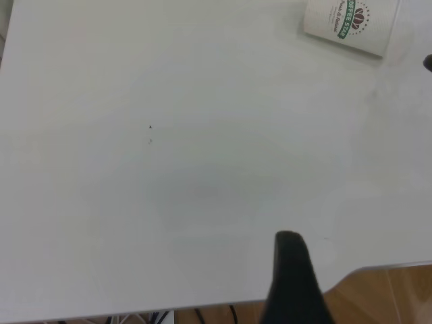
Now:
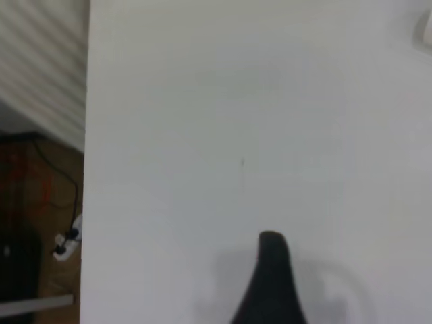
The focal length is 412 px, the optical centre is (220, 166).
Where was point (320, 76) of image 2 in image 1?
[225, 56]
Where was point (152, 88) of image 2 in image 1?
[70, 59]
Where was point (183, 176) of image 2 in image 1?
[94, 135]
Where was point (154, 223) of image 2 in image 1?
[58, 177]
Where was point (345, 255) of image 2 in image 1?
[243, 201]
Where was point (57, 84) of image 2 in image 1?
out of view
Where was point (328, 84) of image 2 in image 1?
[232, 63]
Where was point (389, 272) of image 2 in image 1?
[282, 214]
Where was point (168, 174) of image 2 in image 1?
[78, 133]
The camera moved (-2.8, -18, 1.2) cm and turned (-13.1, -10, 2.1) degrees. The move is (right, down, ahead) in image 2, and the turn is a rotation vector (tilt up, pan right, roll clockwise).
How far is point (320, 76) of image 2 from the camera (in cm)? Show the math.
Match in image 1: (225, 56)
Lens distortion: small
With the camera's turn undone = (225, 56) rotated by (13.1, 10, -2.1) degrees = (296, -58)
Shift in y = -58 - 76 = -134 px
Pixels from centre = -58 - 166 = -224 px
Depth = (focal length × move down - pixels from centre × move ahead) / shift = (412 × (-18) - (-224) × 1.2) / (-134) = (-7416 - (-268.8)) / (-134) = -7147.2 / (-134) = 53.3 cm
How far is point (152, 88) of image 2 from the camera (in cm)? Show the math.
Match in image 1: (70, 59)
Lens distortion: small
With the camera's turn undone = (70, 59) rotated by (13.1, 10, -2.1) degrees = (133, -37)
Shift in y = -37 - 88 = -125 px
Pixels from centre = -37 - 166 = -203 px
Depth = (focal length × move down - pixels from centre × move ahead) / shift = (412 × (-18) - (-203) × 1.2) / (-125) = (-7416 - (-243.6)) / (-125) = -7172.4 / (-125) = 57.4 cm
